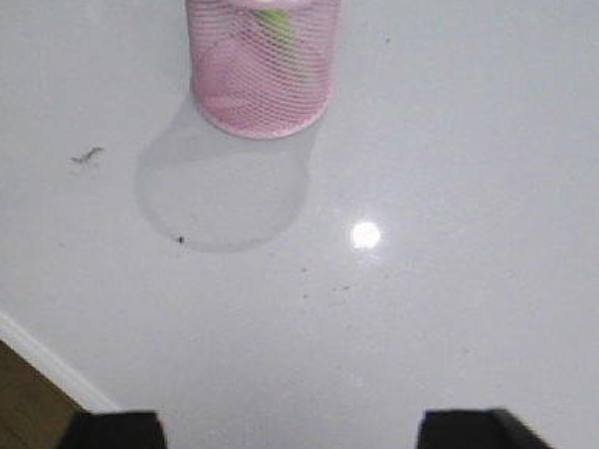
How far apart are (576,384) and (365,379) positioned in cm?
9.9

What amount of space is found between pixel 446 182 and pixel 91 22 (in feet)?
0.773

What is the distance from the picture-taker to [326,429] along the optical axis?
0.345 meters

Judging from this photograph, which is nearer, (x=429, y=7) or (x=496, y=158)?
(x=496, y=158)

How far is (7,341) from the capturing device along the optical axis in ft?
1.181

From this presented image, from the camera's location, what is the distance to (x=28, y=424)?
1077 mm

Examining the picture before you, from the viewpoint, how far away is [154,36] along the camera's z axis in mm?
471

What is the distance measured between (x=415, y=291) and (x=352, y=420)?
0.247ft

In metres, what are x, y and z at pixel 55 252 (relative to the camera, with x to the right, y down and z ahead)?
(-0.124, 0.014, 0.386)

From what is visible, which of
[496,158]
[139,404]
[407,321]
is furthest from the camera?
[496,158]

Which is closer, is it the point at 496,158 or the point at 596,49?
the point at 496,158

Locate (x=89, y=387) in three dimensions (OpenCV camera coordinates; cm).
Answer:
(-9.7, 7.5, 34.9)

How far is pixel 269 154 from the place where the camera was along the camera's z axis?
428 mm

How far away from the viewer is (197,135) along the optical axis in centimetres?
43.2

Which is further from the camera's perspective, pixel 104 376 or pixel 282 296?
pixel 282 296

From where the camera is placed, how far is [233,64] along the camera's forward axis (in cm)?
38.7

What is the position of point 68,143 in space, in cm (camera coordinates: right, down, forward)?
(-12.8, -4.5, 42.4)

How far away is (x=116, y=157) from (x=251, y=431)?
0.171 m

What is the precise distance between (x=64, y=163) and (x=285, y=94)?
12.5cm

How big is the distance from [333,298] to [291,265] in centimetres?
2.8

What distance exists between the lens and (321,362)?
1.187 feet

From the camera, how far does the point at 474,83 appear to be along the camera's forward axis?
1.526 ft

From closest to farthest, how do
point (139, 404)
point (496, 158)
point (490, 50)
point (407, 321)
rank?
point (139, 404) → point (407, 321) → point (496, 158) → point (490, 50)
